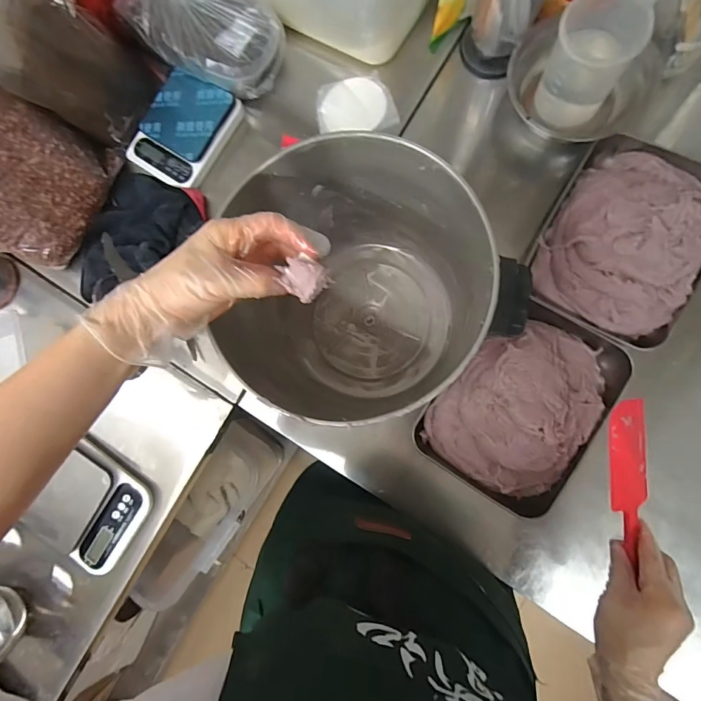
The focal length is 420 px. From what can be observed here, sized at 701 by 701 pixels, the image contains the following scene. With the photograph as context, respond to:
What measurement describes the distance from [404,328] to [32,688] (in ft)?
2.571

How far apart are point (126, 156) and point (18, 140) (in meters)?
0.148

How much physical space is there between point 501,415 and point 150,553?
561 mm

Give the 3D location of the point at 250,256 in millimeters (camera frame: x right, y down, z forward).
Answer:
(-86, -80, 358)

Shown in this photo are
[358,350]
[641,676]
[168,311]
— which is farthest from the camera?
[358,350]

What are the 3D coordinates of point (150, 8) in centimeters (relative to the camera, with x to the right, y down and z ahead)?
(-28.9, -49.4, 60.2)

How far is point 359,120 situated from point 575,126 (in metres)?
0.317

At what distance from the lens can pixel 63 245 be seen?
659 mm

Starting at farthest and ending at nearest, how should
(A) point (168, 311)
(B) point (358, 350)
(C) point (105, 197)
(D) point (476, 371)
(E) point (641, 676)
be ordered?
(C) point (105, 197)
(B) point (358, 350)
(D) point (476, 371)
(E) point (641, 676)
(A) point (168, 311)

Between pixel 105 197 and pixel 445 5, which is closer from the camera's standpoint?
pixel 445 5

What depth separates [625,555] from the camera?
418 mm

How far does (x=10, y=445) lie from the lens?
26.7 centimetres

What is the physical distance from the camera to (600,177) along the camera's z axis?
0.551m

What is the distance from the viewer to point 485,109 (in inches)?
28.85

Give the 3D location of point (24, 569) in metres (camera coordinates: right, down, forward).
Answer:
(-0.527, 0.355, 0.673)

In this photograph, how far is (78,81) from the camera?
609 mm

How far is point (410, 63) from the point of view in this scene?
2.117 ft

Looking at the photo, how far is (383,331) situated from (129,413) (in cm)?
42.6

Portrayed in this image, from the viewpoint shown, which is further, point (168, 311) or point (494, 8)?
point (494, 8)

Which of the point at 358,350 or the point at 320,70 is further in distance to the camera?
the point at 320,70

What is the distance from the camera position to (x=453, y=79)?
72.8 centimetres

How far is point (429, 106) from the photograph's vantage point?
78.1 centimetres

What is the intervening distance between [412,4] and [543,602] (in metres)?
0.832
